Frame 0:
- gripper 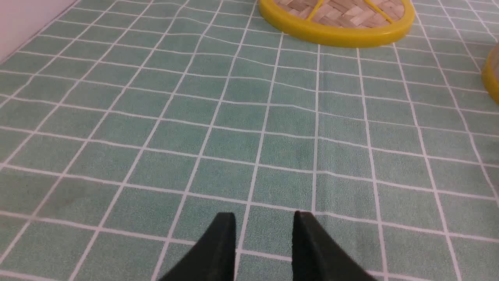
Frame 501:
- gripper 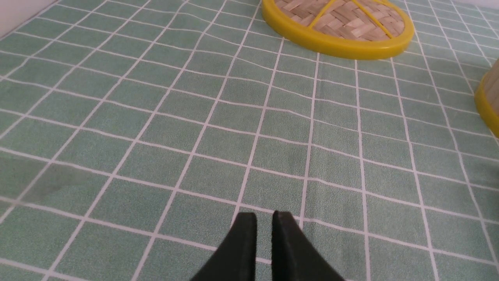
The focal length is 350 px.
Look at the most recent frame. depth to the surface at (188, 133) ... 29.3 cm
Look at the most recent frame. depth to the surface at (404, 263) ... 23.5 cm
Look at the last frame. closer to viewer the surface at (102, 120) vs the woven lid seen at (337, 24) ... the surface at (102, 120)
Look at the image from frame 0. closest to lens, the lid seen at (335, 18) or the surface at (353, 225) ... the surface at (353, 225)
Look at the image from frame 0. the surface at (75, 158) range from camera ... 27.0 cm
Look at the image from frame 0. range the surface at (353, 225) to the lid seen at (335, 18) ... 28.9 cm
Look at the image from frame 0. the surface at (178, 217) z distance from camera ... 23.9 cm
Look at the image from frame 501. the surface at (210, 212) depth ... 24.0 cm
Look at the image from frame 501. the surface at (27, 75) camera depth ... 31.4 cm
